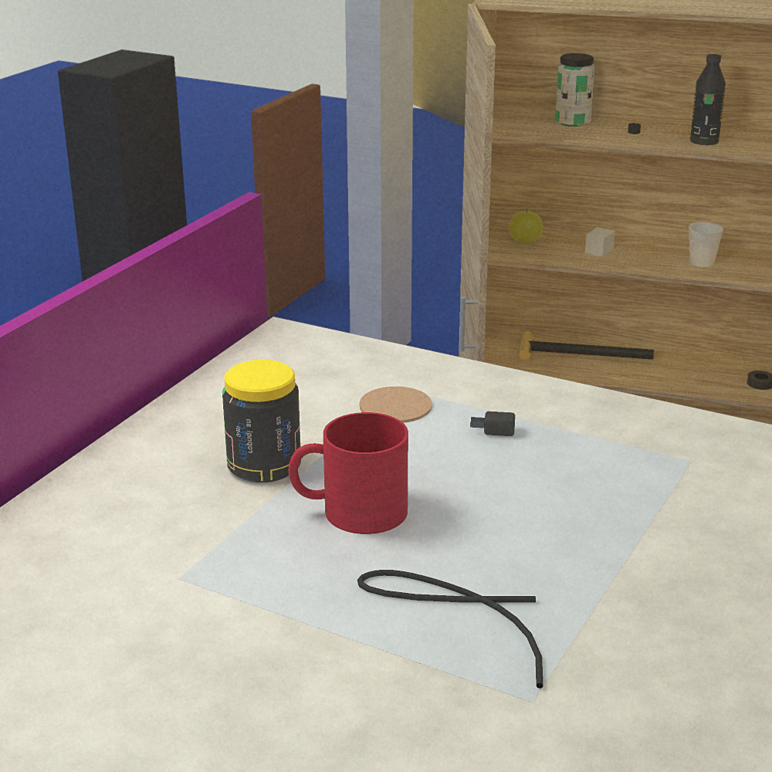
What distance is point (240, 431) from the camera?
4.569ft

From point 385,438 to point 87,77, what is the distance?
2849 mm

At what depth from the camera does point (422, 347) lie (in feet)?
12.797

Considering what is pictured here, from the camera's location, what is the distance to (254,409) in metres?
1.375

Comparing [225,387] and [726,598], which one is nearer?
[726,598]

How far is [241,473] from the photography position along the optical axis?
4.654ft

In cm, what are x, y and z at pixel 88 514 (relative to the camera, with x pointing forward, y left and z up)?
(136.7, 31.4, -13.6)

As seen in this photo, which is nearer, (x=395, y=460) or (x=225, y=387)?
(x=395, y=460)

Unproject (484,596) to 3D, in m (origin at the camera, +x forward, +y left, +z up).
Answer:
(1.228, -0.093, -0.199)

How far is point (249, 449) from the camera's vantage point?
4.590 feet

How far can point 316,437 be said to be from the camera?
1513 millimetres

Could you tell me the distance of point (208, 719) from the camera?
1.086m

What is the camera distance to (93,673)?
113.9 cm

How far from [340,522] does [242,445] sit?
0.485 feet

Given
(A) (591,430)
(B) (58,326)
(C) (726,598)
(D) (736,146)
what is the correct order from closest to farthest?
(C) (726,598) < (B) (58,326) < (A) (591,430) < (D) (736,146)

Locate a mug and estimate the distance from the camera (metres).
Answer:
(360,477), 1.302 metres

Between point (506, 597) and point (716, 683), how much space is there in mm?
209

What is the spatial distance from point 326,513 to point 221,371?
1.235 ft
